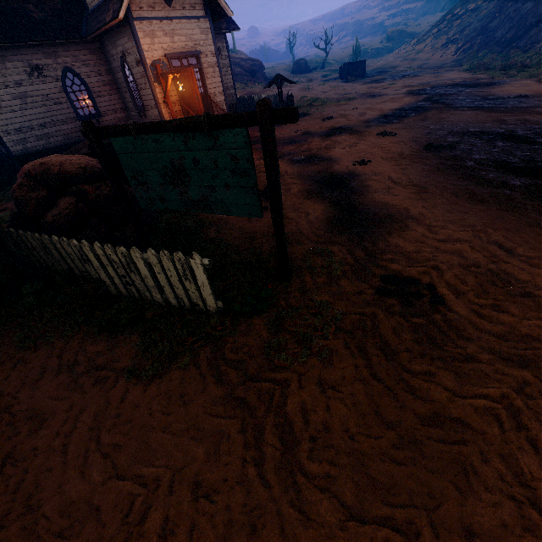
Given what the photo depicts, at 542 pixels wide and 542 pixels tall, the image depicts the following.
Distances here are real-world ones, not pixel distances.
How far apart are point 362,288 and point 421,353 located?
3.75 ft

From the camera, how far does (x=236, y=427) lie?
8.32 feet

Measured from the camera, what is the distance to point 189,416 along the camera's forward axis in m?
2.69

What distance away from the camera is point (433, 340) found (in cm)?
300

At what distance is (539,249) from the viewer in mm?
3984

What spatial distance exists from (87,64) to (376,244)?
17.2 meters

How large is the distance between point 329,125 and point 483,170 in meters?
8.55

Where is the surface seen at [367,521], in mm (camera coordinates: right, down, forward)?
(684, 1781, 1929)

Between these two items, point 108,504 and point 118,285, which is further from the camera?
point 118,285

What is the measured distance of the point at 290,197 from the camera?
6.57m

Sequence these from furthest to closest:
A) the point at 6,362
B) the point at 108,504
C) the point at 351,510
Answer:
the point at 6,362 → the point at 108,504 → the point at 351,510

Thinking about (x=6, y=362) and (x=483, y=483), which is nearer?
(x=483, y=483)

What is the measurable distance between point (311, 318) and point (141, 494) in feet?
7.77

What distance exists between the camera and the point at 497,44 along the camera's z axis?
2927 centimetres

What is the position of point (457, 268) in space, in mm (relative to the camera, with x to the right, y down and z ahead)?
(2677, -42, 3885)

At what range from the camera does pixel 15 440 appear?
2.75m

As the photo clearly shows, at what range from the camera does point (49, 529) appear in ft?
7.00

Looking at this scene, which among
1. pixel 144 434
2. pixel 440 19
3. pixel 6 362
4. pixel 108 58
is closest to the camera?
pixel 144 434

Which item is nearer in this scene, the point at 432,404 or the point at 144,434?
the point at 432,404

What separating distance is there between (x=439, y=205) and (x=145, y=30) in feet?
45.2

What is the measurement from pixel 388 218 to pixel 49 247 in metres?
6.03

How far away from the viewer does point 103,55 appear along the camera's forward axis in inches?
543

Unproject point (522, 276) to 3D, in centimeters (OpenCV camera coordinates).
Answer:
(333, 7, 359)
